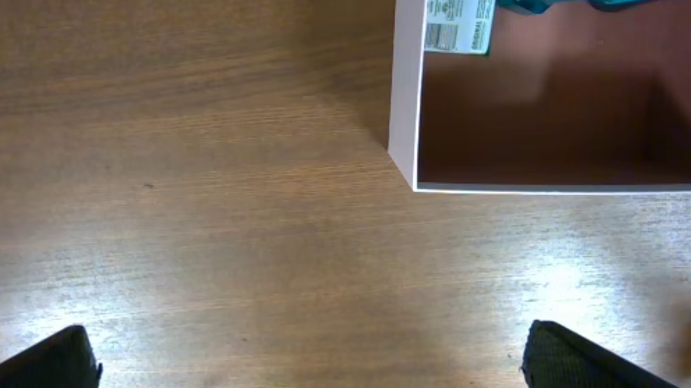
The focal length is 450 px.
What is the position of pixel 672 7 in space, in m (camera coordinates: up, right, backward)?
(0.128, 0.224, -0.321)

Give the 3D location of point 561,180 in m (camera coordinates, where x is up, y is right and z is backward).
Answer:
(0.009, 0.132, -0.286)

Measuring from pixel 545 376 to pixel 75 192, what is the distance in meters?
0.360

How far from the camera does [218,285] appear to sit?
0.377 meters

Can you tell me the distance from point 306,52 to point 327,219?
0.423 ft

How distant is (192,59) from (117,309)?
0.225 m

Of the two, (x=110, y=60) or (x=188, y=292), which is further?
(x=188, y=292)

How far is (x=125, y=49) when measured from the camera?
31.2 cm

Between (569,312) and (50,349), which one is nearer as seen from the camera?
(50,349)

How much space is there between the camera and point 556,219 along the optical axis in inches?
14.68

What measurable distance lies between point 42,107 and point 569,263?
43.5 centimetres

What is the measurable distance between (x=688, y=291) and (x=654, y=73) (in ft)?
0.637

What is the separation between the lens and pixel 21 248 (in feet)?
1.170

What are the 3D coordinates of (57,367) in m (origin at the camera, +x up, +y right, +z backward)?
(-0.032, -0.052, -0.079)

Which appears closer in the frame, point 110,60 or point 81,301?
point 110,60

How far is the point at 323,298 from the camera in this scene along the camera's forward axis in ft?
1.264

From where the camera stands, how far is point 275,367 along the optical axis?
40.6 cm

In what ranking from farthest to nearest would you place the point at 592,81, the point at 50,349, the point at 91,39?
1. the point at 592,81
2. the point at 91,39
3. the point at 50,349

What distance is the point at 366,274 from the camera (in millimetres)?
380

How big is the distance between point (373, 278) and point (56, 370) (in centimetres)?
31.5

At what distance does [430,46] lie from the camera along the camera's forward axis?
29.6cm

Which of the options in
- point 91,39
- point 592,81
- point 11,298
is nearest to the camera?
point 91,39

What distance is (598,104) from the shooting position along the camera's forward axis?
0.343m
